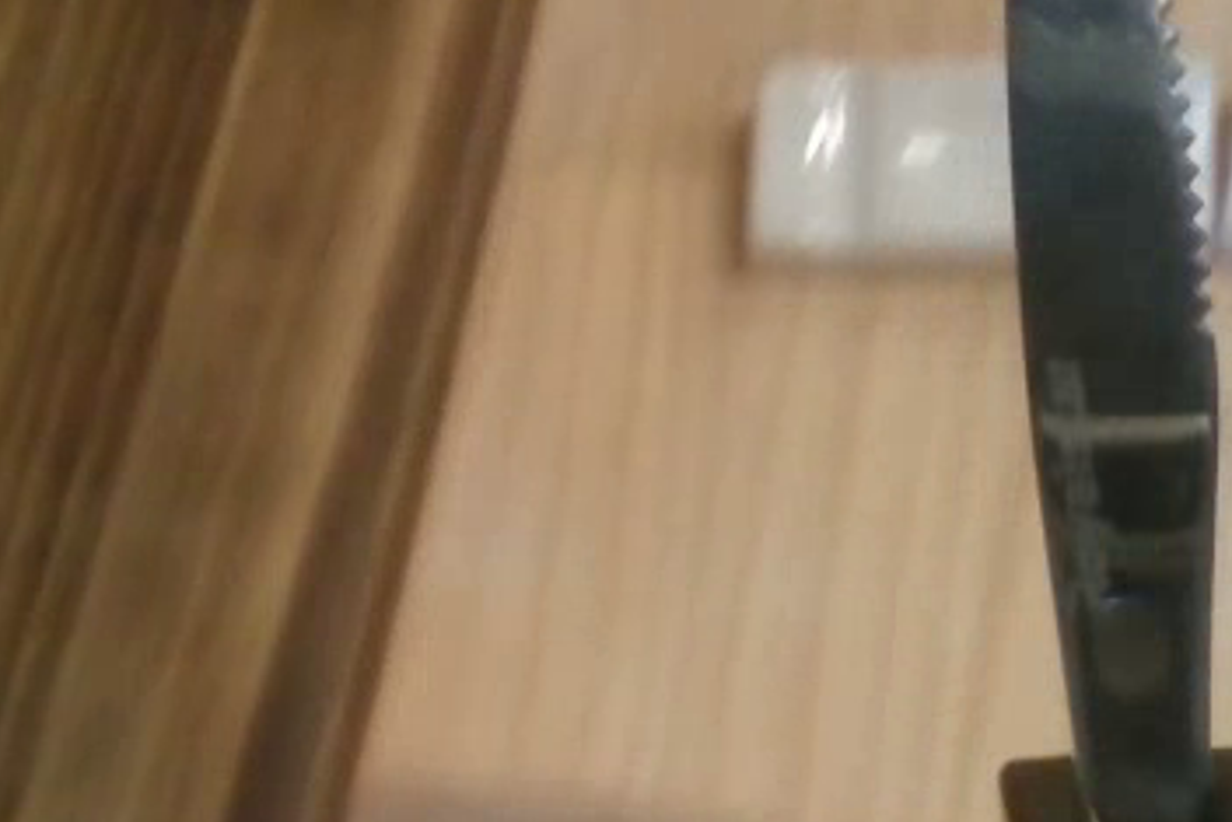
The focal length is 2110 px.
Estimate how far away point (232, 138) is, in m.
0.39
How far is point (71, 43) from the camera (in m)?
0.40
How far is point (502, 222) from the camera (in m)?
0.50
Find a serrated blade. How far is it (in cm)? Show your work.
Location: (1100, 134)
Opposite edges: (1018, 274), (1203, 257)
Apparent span = sqrt((1203 - 1018)^2 + (274 - 257)^2) = 186 px
Physical span: about 1.3 cm
Depth = focal length * physical span / apparent span = 2110 * 1.3 / 186 = 14.7 cm
